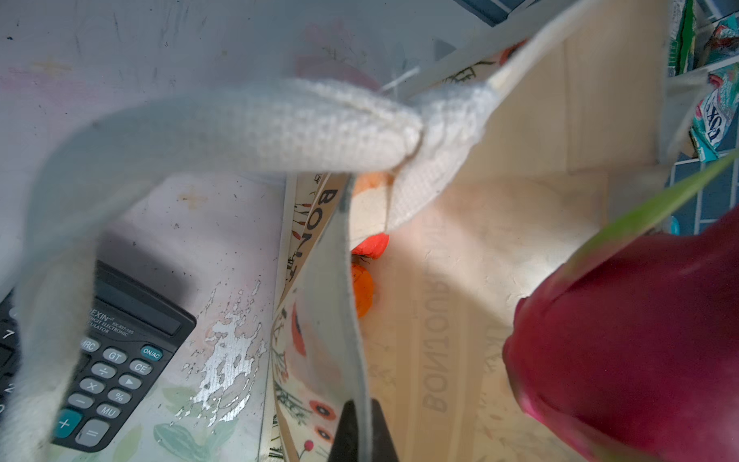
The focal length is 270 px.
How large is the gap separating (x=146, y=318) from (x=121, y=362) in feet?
0.140

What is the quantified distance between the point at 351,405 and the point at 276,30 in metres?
0.360

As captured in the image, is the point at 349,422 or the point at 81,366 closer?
the point at 349,422

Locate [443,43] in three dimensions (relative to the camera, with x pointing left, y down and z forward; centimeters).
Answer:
(-11.0, -26.4, 43.2)

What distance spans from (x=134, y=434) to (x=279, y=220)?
0.792 feet

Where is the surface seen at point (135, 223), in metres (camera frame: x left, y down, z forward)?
(0.222, -0.006, 0.251)

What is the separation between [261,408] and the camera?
11.82 inches

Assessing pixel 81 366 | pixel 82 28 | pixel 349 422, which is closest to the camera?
pixel 349 422

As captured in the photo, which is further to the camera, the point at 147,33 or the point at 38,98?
the point at 147,33

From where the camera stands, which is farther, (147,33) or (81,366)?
(147,33)

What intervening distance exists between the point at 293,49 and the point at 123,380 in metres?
0.356

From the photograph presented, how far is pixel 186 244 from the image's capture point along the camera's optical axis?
0.886ft

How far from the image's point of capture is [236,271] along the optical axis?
29.1 cm

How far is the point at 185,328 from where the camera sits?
23.7 centimetres

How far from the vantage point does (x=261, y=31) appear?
30.6 centimetres

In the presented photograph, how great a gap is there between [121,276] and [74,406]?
0.117 metres

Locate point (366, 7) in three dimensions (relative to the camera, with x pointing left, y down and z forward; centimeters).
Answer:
(0.5, -26.8, 36.8)

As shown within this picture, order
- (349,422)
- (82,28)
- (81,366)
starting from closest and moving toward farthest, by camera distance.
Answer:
(349,422), (81,366), (82,28)

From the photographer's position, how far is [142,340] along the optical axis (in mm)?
231

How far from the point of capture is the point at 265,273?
304 mm

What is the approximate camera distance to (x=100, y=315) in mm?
216

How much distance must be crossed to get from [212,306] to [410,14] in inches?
17.28

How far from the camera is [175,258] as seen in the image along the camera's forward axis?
26.5 centimetres
